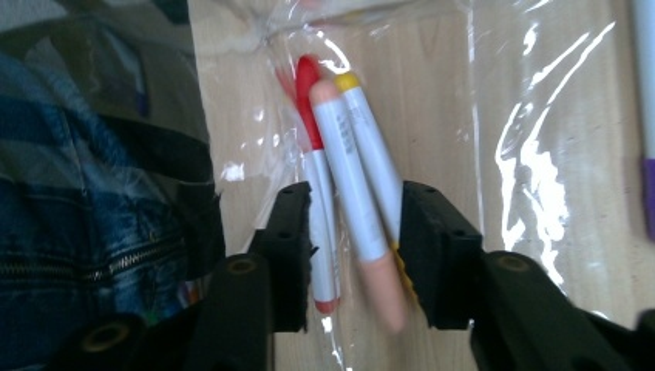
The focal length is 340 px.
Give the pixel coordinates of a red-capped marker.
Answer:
(312,132)

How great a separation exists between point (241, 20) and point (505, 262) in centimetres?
17.1

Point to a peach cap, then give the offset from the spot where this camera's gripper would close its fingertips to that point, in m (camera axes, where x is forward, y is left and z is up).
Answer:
[382, 289], offset (0.066, -0.021, -0.049)

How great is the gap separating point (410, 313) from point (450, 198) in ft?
0.226

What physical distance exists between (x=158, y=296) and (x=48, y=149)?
0.428 ft

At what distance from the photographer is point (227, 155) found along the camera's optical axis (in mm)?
190

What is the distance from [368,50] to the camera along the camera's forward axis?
17.3 cm

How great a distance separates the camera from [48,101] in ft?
0.862

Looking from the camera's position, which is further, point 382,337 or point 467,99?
point 382,337

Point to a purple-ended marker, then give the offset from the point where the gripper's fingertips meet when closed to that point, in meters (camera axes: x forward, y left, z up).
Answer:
(648, 116), offset (0.046, -0.143, 0.039)

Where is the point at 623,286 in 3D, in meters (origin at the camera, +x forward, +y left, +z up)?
(0.177, -0.157, -0.054)

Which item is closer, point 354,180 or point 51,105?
point 354,180

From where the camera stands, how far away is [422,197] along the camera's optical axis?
91mm

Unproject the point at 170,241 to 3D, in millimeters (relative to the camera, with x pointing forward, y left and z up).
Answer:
(254, 119, -43)

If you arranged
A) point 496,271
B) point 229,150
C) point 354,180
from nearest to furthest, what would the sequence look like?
point 496,271, point 354,180, point 229,150

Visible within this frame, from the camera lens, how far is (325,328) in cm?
19.9

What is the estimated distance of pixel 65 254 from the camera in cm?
21.5

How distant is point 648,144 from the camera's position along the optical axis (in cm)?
16.0

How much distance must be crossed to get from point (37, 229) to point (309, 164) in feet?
0.573

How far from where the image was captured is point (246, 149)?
7.40 inches
